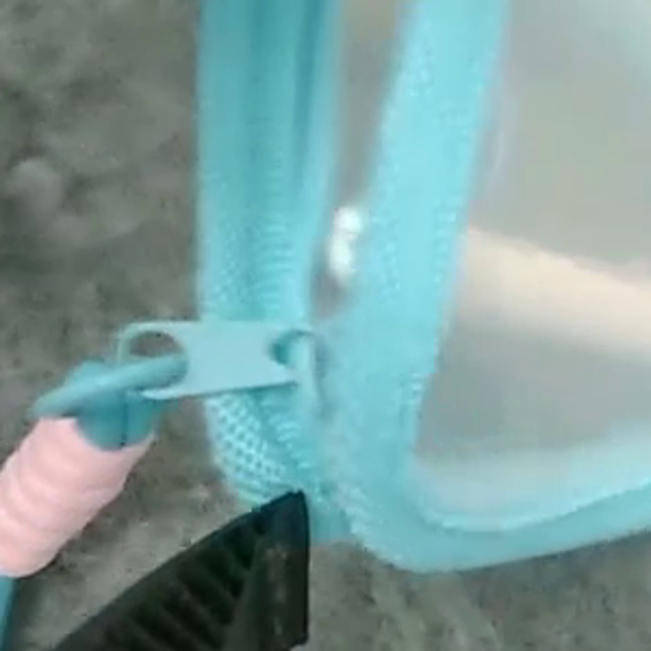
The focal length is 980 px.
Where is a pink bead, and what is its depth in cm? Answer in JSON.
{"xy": [48, 491], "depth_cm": 13.8}
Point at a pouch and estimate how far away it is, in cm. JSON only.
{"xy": [632, 172], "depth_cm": 19.3}
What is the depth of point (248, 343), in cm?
12.3
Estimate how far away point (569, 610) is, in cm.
19.3
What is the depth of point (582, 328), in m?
0.188
